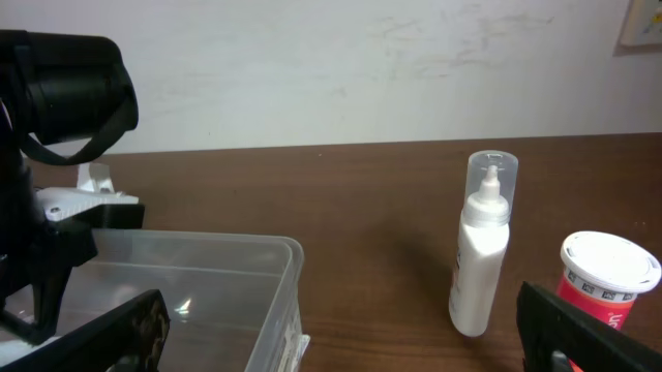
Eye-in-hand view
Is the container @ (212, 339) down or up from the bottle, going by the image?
down

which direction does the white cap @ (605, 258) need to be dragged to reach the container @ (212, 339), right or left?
left

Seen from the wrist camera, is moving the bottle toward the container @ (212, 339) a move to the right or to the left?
left

